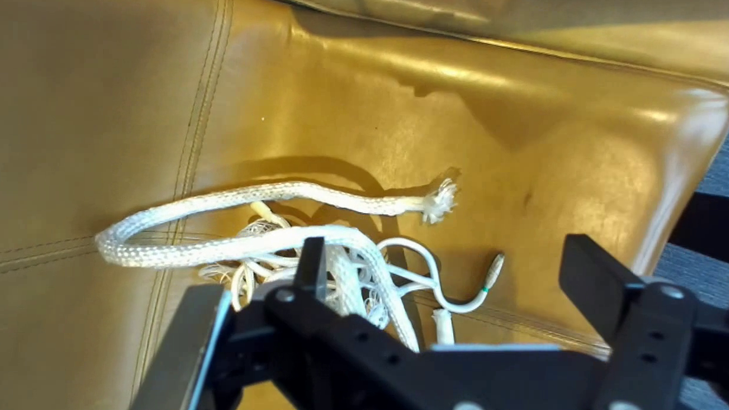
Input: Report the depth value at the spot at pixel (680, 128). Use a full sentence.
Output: From where the picture was taken, the spot at pixel (680, 128) is about 33.0 cm away.
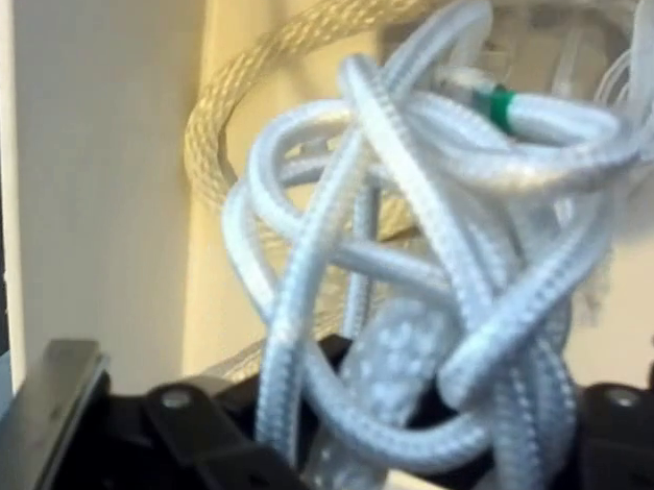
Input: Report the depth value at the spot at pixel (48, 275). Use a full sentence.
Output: From where the picture was taken, the spot at pixel (48, 275) is about 28.2 cm away.
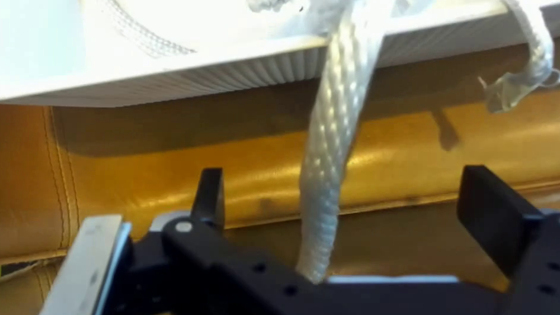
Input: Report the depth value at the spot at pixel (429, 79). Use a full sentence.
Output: From where the picture was taken, the spot at pixel (429, 79) is about 31.1 cm away.
